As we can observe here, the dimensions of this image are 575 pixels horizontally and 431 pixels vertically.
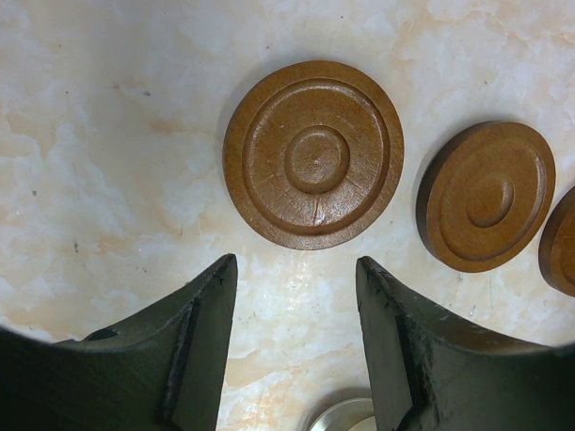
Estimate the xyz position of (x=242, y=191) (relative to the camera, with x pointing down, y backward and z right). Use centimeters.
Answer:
(-1.3, -20.8, -2.5)

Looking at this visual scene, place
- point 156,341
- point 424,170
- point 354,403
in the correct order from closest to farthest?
1. point 156,341
2. point 424,170
3. point 354,403

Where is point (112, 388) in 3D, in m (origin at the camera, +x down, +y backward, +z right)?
(0.025, -0.053, -0.025)

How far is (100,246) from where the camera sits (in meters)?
0.20

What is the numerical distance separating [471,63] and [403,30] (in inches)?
2.11

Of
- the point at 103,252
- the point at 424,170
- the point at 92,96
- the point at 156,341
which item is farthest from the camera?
the point at 424,170

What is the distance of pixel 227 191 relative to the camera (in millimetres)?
214

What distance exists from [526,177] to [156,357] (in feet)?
0.90

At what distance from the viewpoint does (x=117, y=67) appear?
182 mm

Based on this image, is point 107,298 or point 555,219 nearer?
point 107,298

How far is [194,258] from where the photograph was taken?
0.725 feet

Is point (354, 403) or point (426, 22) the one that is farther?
point (354, 403)

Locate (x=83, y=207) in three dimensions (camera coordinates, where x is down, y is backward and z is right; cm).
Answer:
(-0.4, -19.7, -10.9)

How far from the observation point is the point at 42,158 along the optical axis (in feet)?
0.61

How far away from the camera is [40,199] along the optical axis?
190 mm

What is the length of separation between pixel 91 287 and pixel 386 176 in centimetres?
18.6

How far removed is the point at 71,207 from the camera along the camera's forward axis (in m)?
0.20

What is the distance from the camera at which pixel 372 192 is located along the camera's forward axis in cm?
22.9

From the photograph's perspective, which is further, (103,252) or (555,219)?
(555,219)

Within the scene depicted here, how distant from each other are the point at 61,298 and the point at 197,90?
0.456ft

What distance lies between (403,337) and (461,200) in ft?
0.63

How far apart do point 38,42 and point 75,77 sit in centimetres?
2.0

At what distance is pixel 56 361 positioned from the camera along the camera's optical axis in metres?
0.04
